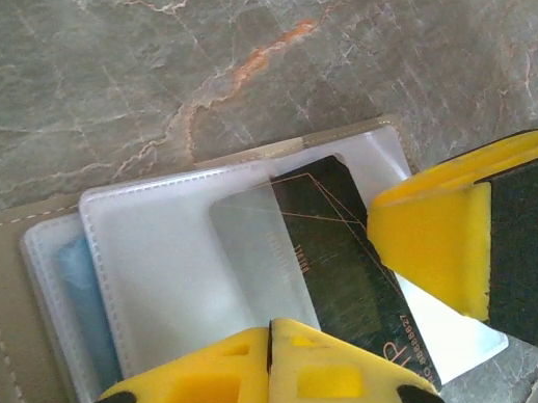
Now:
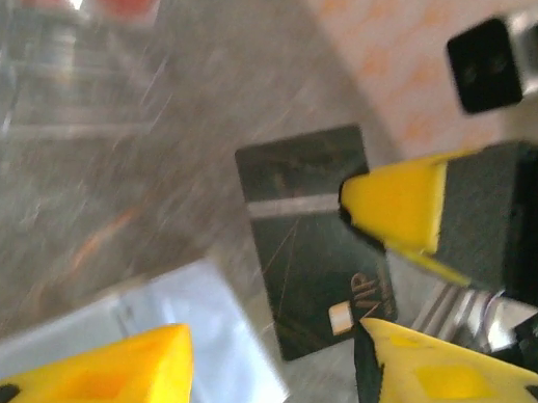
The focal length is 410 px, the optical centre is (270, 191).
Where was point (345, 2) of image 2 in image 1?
out of view
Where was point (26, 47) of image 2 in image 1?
out of view
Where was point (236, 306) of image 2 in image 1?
hidden
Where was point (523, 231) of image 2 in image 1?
out of view
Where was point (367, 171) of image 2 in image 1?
moved
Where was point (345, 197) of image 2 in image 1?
moved
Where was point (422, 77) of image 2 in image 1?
out of view
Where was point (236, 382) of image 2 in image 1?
hidden
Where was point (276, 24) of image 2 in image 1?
out of view
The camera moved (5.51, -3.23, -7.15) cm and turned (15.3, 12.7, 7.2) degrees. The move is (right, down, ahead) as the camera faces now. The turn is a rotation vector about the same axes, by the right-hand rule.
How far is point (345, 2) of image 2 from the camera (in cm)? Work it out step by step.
In image 1: out of view, so can't triangulate
Depth by eye ~ 73.8 cm
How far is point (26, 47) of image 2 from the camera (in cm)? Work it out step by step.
In image 1: out of view, so can't triangulate
Depth by eye ~ 21.4 cm
